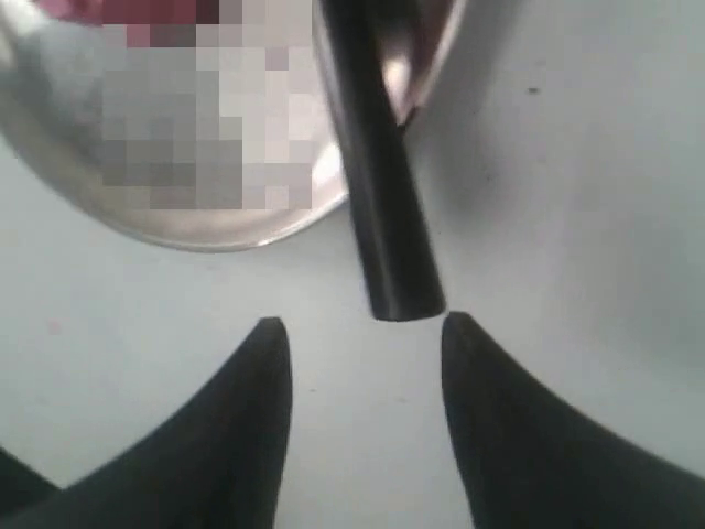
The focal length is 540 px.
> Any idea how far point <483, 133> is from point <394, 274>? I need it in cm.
Approx. 5.6 cm.
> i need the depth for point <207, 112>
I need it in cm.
Approx. 21.1 cm.
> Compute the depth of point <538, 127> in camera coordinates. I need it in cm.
Approx. 16.3 cm.
